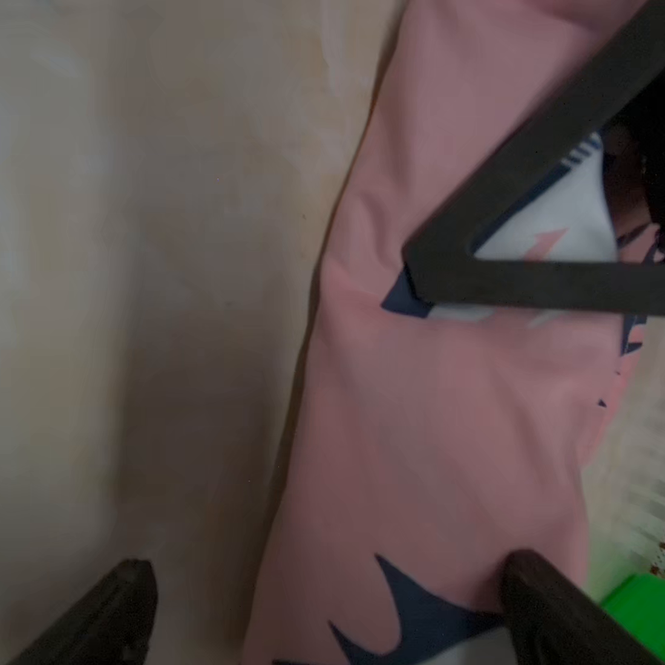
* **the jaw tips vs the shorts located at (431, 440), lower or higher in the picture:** lower
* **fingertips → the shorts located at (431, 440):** 4.2 cm
